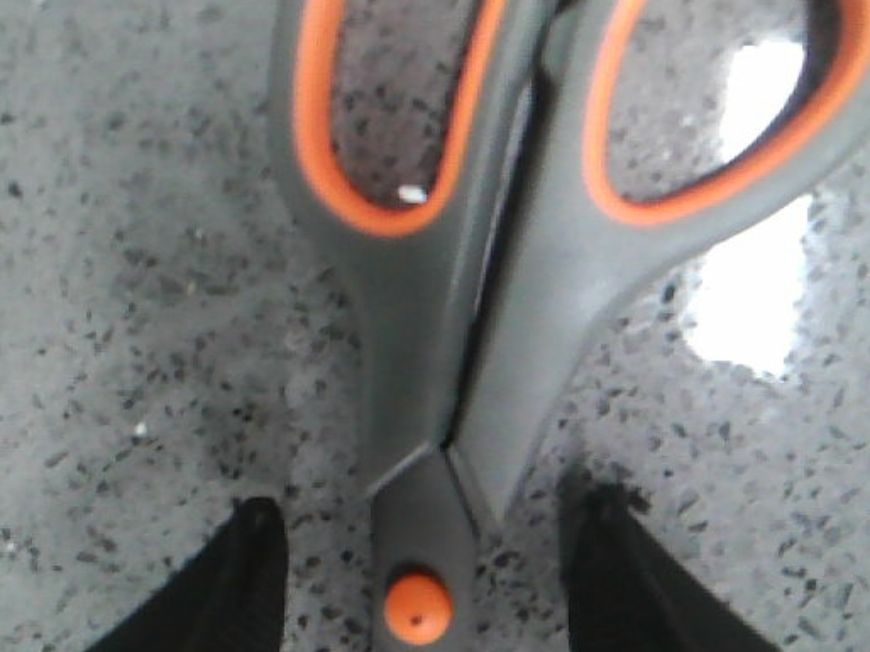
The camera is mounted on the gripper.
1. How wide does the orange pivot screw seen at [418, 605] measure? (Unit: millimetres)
10 millimetres
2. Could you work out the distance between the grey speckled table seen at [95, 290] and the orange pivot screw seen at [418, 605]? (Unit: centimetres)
7.0 centimetres
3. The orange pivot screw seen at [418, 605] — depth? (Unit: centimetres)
12.4 centimetres
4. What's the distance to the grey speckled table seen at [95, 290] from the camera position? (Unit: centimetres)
13.1 centimetres
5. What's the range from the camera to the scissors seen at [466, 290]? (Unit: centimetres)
11.7 centimetres
